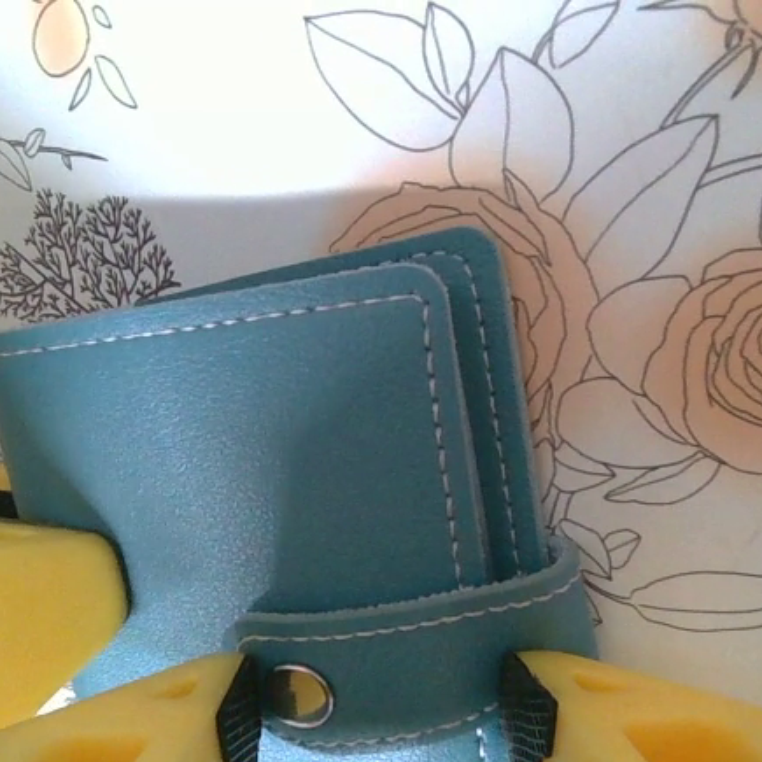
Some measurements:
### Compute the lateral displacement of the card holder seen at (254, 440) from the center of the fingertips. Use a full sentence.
The horizontal offset in the image from the tool tip to the card holder seen at (254, 440) is 1.7 centimeters to the left.

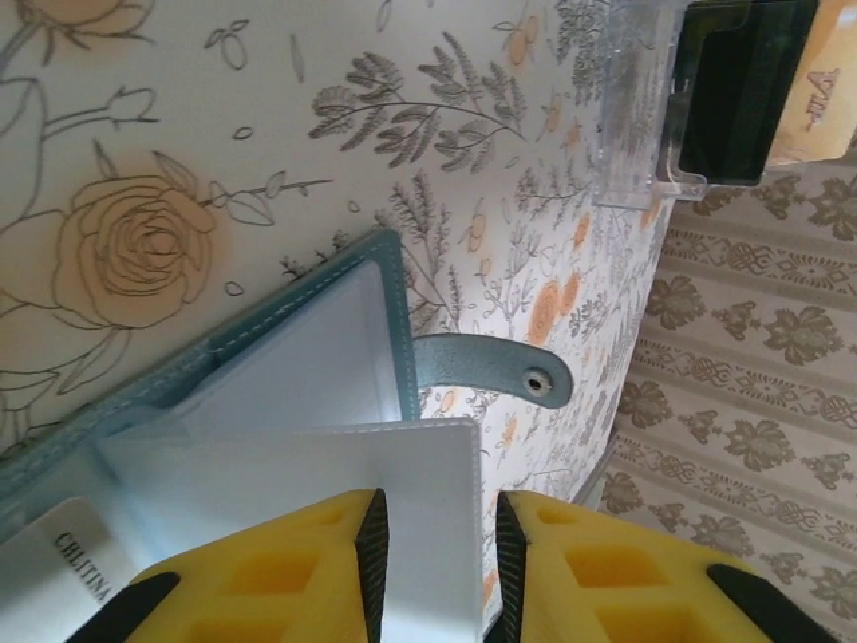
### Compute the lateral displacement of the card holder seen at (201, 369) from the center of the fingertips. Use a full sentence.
The horizontal offset in the image from the tool tip to the card holder seen at (201, 369) is 4.7 centimeters to the left.

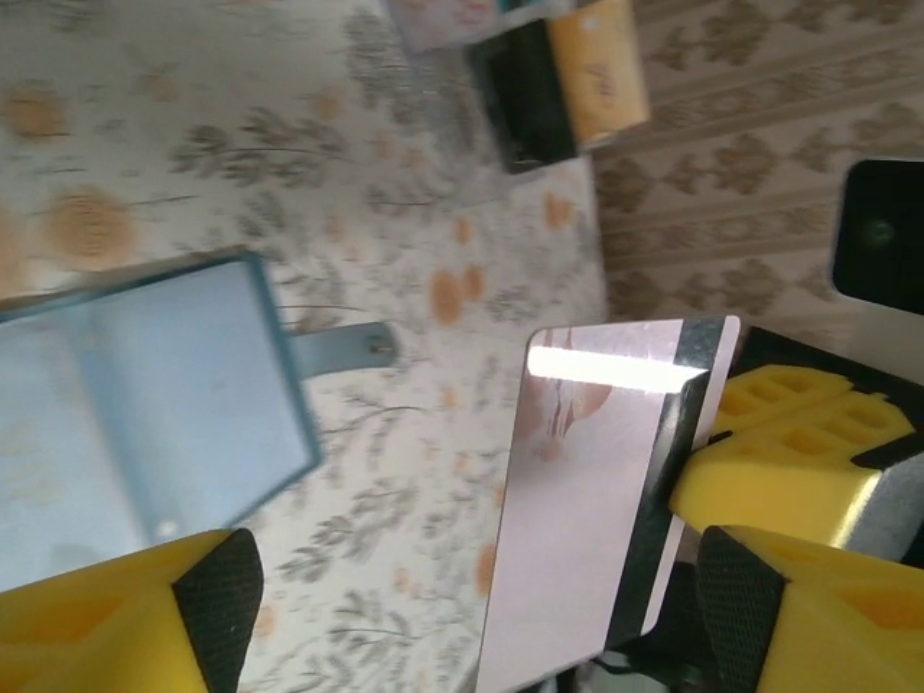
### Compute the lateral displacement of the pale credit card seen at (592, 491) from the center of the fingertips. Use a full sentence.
The horizontal offset in the image from the tool tip to the pale credit card seen at (592, 491) is 2.3 centimeters to the right.

